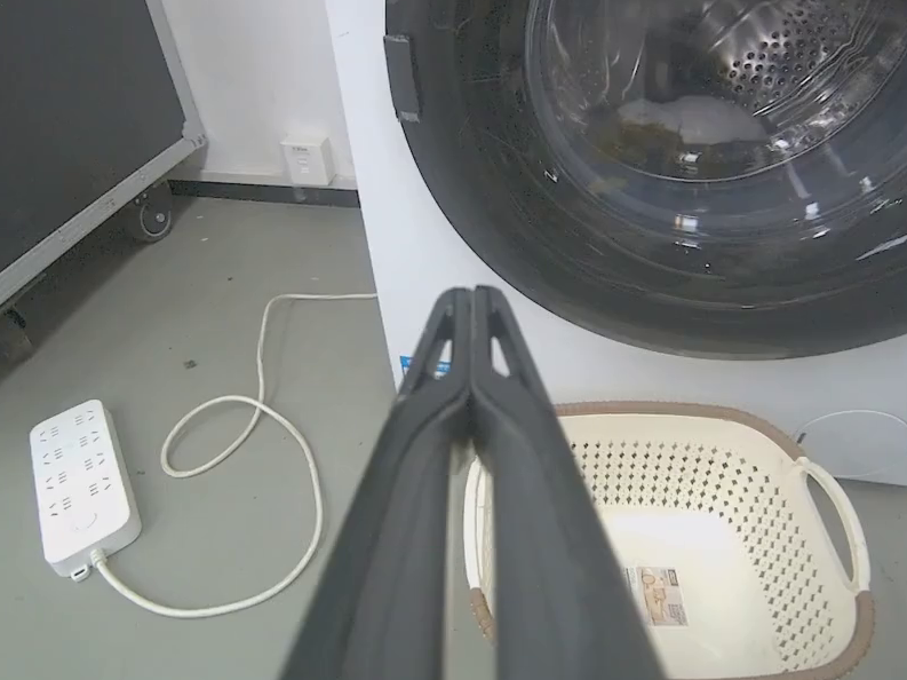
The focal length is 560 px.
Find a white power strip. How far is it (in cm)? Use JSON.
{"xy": [84, 490], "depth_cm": 65.7}
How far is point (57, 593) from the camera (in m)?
0.587
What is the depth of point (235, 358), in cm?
86.7
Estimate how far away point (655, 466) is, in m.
0.588
